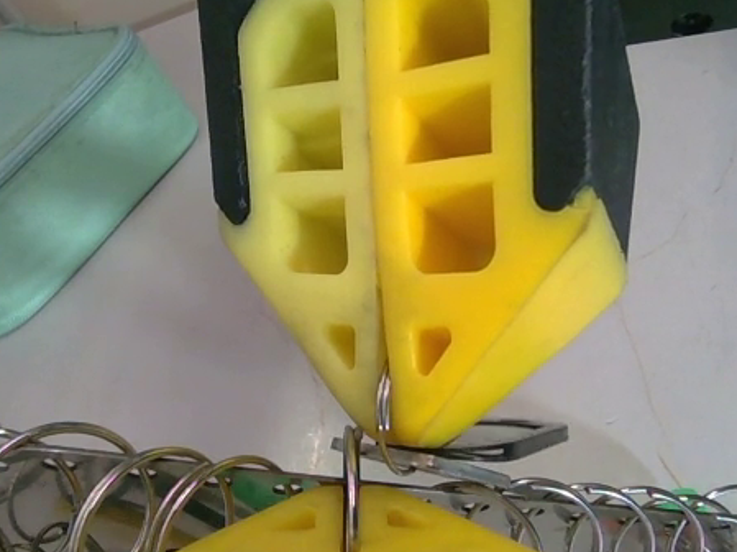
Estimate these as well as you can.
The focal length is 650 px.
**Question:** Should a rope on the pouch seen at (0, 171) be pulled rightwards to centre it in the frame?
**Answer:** yes

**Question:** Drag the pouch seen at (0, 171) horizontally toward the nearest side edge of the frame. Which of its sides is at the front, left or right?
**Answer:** left

